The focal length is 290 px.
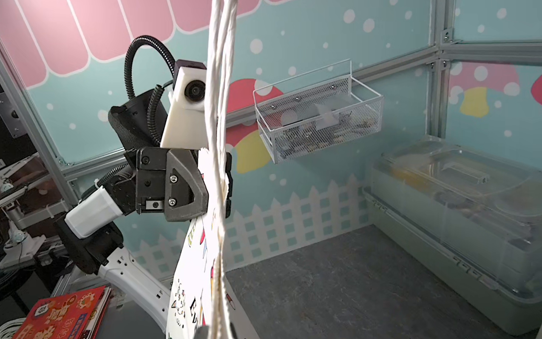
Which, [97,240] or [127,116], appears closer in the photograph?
[127,116]

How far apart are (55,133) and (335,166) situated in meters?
0.773

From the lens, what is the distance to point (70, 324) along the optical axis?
2.299 feet

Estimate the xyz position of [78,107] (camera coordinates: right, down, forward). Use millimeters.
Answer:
(-475, -144, 633)

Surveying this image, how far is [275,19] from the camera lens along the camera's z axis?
711 millimetres

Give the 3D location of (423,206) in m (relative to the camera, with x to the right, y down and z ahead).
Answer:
(0.326, 0.081, 0.714)

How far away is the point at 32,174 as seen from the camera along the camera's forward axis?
28.43 inches

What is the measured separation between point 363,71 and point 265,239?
0.518m

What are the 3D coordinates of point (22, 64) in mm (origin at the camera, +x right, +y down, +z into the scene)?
(-569, -229, 567)

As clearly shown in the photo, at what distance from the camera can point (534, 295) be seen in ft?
1.818

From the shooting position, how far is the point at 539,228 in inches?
21.29

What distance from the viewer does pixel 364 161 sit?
3.014 feet

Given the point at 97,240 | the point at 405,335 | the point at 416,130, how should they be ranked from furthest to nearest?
1. the point at 416,130
2. the point at 405,335
3. the point at 97,240

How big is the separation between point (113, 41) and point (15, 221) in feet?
1.972

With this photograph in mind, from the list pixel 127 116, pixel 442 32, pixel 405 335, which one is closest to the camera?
pixel 127 116

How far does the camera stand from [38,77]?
0.586 meters

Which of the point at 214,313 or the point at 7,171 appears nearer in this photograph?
the point at 214,313

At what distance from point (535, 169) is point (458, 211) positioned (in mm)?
168

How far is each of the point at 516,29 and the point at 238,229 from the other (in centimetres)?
74.2

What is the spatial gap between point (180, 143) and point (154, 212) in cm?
7.4

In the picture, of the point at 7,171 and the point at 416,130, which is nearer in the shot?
the point at 7,171

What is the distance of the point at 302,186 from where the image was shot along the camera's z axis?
891 mm

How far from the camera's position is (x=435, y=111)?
35.29 inches
